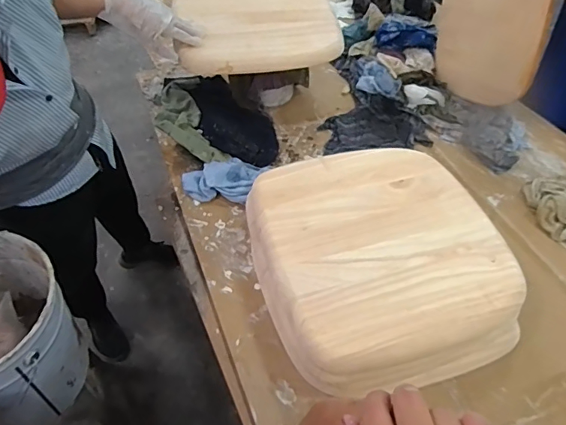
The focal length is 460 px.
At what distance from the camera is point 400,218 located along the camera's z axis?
863mm

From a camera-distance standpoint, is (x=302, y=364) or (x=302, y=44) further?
(x=302, y=44)

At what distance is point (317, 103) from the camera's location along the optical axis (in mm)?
1254

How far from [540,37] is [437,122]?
0.996 feet

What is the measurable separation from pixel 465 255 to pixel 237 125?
0.633 m

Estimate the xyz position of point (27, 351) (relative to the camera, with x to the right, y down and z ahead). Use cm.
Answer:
(-45.0, 24.2, 80.0)

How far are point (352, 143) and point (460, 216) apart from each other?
1.200 ft

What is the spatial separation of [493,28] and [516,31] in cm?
8.4

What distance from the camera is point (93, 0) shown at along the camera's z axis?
95.5 cm

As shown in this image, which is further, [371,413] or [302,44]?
[302,44]

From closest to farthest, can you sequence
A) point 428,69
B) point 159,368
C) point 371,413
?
point 371,413 → point 428,69 → point 159,368

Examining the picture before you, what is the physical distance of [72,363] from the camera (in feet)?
3.277

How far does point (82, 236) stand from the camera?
118.3cm

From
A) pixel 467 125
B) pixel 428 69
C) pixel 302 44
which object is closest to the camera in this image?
pixel 302 44

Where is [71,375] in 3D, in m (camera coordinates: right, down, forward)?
(-0.468, 0.359, 1.013)

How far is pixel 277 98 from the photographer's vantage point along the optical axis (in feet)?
4.052

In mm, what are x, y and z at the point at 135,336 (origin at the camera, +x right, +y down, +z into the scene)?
(-529, 440, 1643)

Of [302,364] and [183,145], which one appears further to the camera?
[183,145]

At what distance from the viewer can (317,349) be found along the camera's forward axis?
0.708m

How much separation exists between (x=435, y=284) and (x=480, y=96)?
0.615m

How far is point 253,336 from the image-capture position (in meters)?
0.837

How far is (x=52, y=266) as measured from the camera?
0.863 m

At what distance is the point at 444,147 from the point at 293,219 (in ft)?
1.685
